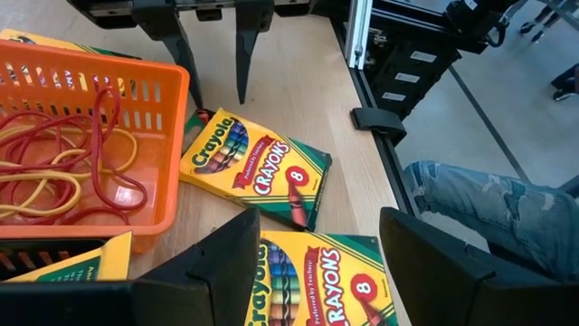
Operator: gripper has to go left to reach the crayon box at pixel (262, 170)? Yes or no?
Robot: Yes
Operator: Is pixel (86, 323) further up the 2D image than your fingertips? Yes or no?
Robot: No.
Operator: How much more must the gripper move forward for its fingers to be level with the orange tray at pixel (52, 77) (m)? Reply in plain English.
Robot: The remaining forward travel before the fingers are even with the orange tray at pixel (52, 77) is 0.08 m.
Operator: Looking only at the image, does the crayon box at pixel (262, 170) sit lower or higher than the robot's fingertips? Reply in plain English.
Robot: In the image, the crayon box at pixel (262, 170) appears higher than the robot's fingertips.
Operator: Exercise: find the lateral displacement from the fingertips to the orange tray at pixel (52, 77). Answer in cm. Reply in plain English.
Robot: Measured sideways from the fingers, the position of the orange tray at pixel (52, 77) is 15 cm to the left.
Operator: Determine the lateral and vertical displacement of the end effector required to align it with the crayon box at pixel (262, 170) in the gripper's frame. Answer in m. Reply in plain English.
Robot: Aligning the claw with the crayon box at pixel (262, 170) in the gripper frame takes 0.03 m to the left and 0.02 m down.
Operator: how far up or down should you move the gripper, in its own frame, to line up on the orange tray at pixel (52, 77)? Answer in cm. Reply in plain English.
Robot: For the arm to point straight at the orange tray at pixel (52, 77), its up/down shift in the gripper's own frame is 5 cm up.
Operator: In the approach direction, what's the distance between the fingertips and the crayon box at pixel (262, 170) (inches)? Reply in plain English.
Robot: The forward distance from the fingertips along the gripper's axis to the crayon box at pixel (262, 170) is 4 in.
